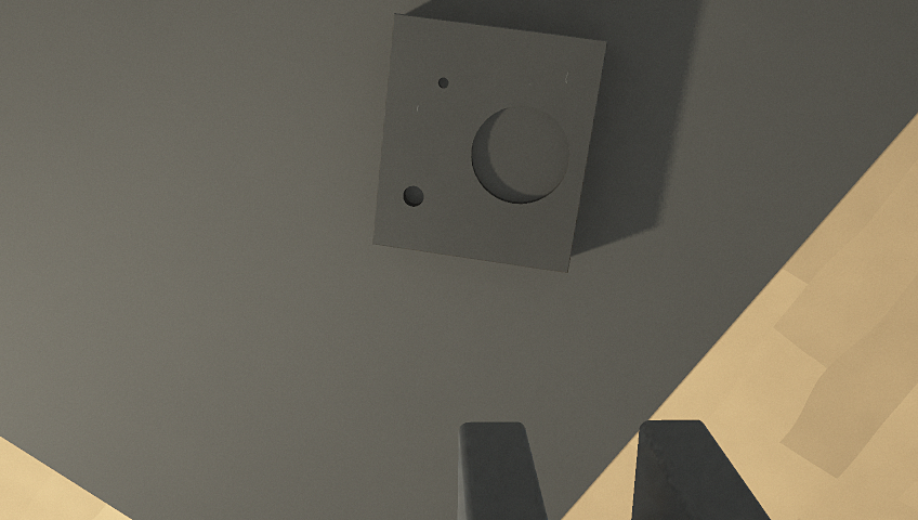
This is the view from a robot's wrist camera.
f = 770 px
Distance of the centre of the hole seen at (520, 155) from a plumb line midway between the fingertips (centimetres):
1.8
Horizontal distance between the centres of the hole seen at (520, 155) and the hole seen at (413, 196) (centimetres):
5.5
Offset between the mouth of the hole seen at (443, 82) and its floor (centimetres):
0.4
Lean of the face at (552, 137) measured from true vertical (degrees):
90
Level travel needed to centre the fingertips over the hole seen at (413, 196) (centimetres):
6.8
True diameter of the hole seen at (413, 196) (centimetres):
1.0
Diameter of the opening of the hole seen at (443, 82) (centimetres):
0.5
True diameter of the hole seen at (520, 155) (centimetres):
4.7
